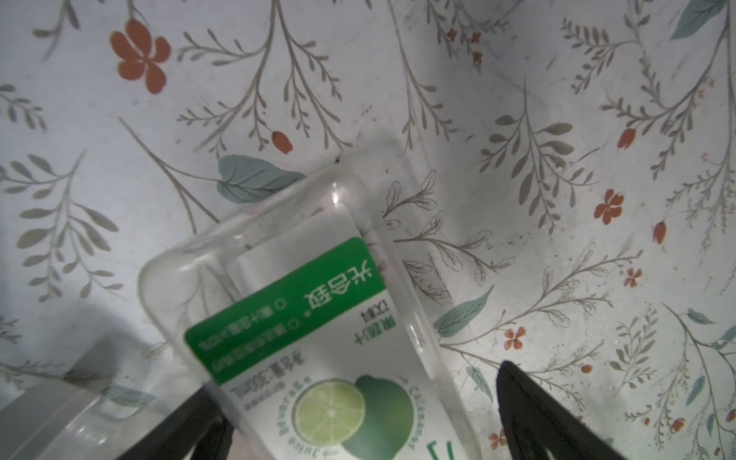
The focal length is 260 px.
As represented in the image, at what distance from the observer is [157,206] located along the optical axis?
9.5 centimetres

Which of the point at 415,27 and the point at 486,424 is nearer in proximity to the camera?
the point at 415,27

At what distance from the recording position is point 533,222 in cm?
12.5

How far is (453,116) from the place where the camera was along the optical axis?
0.353 ft

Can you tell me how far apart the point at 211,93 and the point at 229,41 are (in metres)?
0.018

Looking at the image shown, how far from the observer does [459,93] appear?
0.106 metres

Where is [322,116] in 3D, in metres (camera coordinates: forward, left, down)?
(0.099, 0.017, -0.041)

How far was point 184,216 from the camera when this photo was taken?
9.8 centimetres

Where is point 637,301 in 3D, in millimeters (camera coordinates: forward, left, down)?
(149, -155, 38)

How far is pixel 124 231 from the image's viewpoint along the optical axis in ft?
0.312

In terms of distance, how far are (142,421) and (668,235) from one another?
0.902ft

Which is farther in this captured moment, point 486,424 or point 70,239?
point 486,424

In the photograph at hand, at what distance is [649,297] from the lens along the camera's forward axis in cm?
14.9

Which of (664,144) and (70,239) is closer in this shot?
(70,239)

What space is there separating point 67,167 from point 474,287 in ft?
0.546

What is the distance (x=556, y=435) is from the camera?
0.065 meters

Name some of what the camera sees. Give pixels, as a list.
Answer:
- lime label (319, 318)

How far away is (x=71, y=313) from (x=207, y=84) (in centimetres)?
9.6
